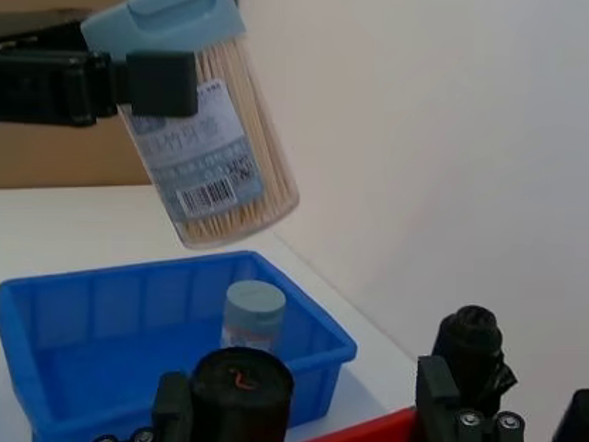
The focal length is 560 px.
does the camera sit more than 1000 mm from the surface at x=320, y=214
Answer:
no
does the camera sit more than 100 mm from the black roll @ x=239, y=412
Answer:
yes
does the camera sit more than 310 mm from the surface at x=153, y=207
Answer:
yes
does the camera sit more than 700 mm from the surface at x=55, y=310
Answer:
no
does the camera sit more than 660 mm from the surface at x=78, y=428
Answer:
no
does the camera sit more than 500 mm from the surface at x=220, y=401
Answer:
no
